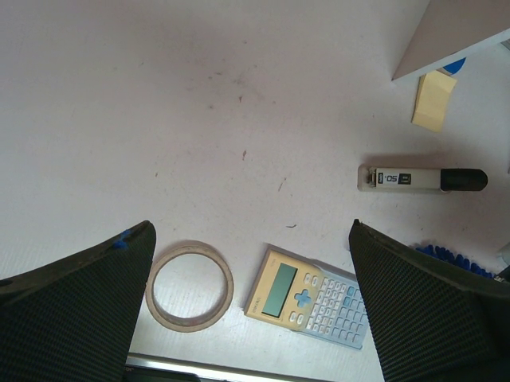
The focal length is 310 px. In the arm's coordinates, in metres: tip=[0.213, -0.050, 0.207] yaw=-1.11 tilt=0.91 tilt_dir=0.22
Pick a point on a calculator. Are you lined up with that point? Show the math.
Calculator: pixel (298, 296)
Where the gripper would land if lowered vertically: (197, 206)
Offset right in the image ≈ 0.113 m
Offset up in the image ≈ -0.104 m
Image right, in the arm's axes = (cos(yaw), sin(yaw)) = (cos(-1.11), sin(-1.11)) = (0.445, -0.896)
Image up, in the arm's axes = (-sin(yaw), cos(yaw)) = (0.896, 0.445)
Move = offset right × image right + offset up × image up = 0.113 × (0.445, -0.896) + (-0.104) × (0.896, 0.445) = (-0.043, -0.148) m
New position = tip + move = (0.213, -0.050) + (-0.043, -0.148) = (0.170, -0.198) m
Length of the move = √((-0.043)² + (-0.148)²) = 0.154 m
Lined up (within 0.02 m)? 0.154 ≥ 0.02, so no
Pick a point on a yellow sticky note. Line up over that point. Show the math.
Yellow sticky note: pixel (436, 85)
Where the gripper would land if lowered vertically: (197, 206)
Offset right in the image ≈ 0.315 m
Offset up in the image ≈ 0.158 m
Image right, in the arm's axes = (cos(yaw), sin(yaw)) = (cos(-1.11), sin(-1.11)) = (0.445, -0.896)
Image up, in the arm's axes = (-sin(yaw), cos(yaw)) = (0.896, 0.445)
Move = offset right × image right + offset up × image up = 0.315 × (0.445, -0.896) + 0.158 × (0.896, 0.445) = (0.282, -0.212) m
New position = tip + move = (0.213, -0.050) + (0.282, -0.212) = (0.495, -0.262) m
Length of the move = √(0.282² + (-0.212)²) = 0.353 m
Lined up before the move (within 0.02 m)? 0.353 ≥ 0.02, so no
